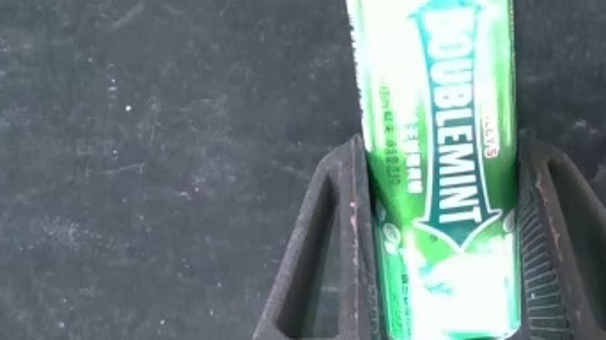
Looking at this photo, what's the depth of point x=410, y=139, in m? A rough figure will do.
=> 0.11 metres
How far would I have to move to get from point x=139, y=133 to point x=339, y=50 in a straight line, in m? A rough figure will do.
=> 0.05 metres
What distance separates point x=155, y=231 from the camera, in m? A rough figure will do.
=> 0.14 metres
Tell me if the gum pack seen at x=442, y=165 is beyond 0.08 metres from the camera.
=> yep
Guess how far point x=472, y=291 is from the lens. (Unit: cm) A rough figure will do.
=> 11 centimetres
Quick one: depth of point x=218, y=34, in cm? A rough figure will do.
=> 12 centimetres
